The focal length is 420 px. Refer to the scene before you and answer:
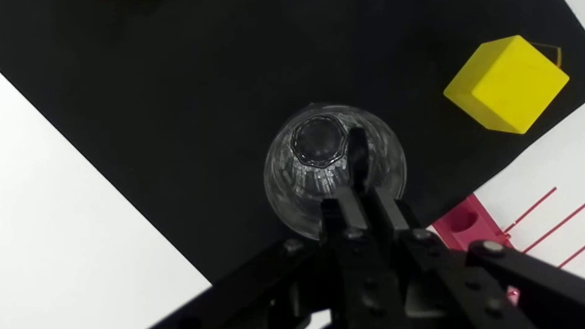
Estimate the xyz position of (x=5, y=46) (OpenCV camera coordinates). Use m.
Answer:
(-0.229, -0.094, 0.329)

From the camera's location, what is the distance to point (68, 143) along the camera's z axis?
1.141 feet

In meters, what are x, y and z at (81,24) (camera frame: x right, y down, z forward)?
(-0.166, -0.110, 0.326)

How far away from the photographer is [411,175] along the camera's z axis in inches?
14.09

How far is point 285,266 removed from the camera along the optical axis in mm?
111

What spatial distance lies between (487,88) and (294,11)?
0.501 ft

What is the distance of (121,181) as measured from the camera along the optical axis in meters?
0.36

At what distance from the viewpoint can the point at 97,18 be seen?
325mm

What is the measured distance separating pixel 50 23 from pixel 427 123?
313 millimetres

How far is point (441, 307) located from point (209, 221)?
28.7 centimetres

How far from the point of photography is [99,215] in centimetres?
36.3

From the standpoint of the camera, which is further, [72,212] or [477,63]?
[72,212]

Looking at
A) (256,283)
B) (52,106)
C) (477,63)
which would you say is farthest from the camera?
(52,106)

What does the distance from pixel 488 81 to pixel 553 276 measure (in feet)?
0.69

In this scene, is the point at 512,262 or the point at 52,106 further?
the point at 52,106

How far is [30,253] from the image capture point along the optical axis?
1.213 ft

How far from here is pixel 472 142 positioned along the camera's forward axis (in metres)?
0.35

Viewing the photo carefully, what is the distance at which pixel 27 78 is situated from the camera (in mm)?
334

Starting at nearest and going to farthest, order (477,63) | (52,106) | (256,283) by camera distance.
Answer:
1. (256,283)
2. (477,63)
3. (52,106)

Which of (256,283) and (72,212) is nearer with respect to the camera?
(256,283)

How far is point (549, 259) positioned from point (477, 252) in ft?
1.05

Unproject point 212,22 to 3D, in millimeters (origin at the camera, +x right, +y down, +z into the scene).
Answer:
(-63, -112, 328)

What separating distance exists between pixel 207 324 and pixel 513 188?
1.135 ft
